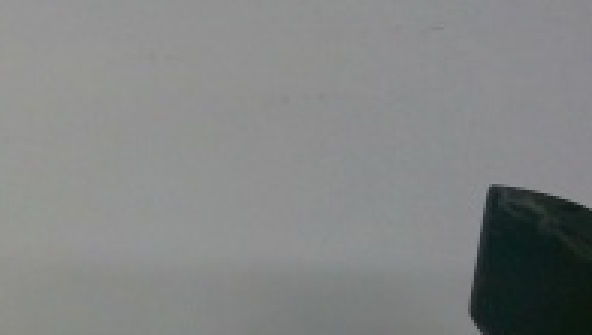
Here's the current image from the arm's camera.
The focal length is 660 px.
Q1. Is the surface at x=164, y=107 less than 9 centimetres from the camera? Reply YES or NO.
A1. NO.

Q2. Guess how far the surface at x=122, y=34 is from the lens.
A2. Approximately 24.1 centimetres.

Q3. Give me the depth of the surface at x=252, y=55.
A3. Approximately 23.3 centimetres.

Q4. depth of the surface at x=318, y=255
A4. Approximately 18.4 centimetres.

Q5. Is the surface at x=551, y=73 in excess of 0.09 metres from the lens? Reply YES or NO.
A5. YES.

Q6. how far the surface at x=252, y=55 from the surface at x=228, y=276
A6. Approximately 8.8 centimetres.

